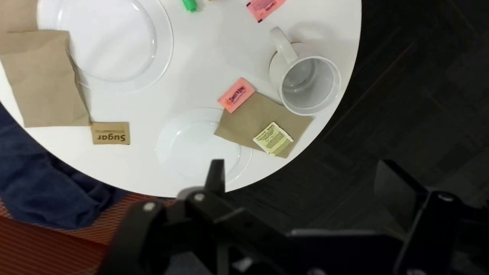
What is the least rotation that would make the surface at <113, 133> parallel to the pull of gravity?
Approx. 90 deg
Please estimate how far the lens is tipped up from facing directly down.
Approx. 31 deg
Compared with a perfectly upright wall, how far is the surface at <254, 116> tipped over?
Approx. 88 deg
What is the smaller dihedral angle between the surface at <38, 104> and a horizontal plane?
Approx. 4 deg
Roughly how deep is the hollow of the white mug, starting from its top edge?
Approx. 9.8 centimeters
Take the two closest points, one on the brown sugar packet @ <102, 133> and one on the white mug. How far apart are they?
Approx. 26.3 centimeters
